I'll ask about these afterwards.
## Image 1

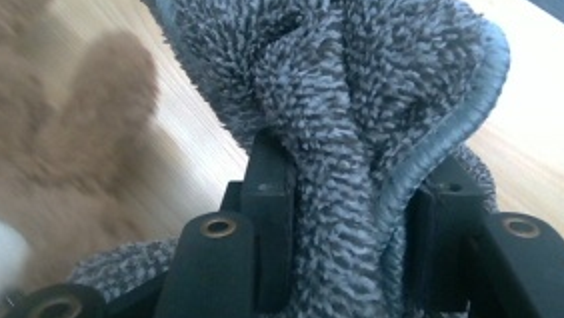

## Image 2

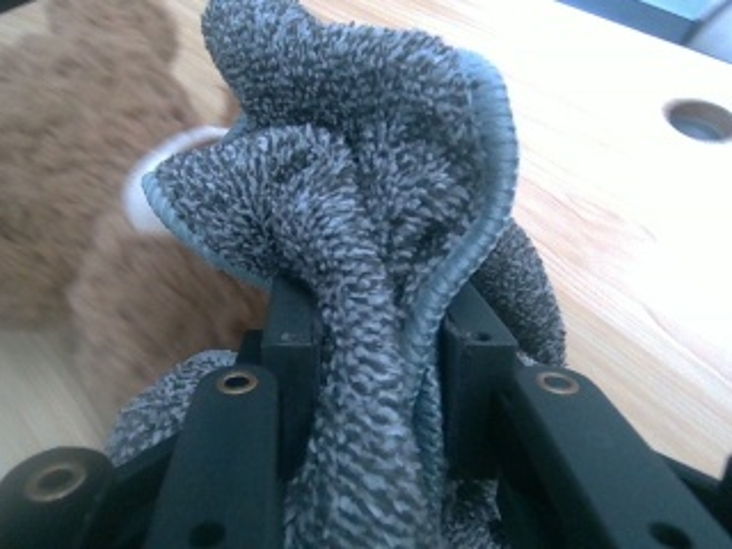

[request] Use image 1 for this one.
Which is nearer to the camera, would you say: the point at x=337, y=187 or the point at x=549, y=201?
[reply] the point at x=337, y=187
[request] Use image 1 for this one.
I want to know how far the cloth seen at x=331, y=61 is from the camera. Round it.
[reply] 9 cm
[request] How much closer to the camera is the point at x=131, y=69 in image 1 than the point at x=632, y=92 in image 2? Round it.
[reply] 14 cm
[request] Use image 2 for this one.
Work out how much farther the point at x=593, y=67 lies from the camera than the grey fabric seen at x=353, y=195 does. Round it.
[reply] 33 cm
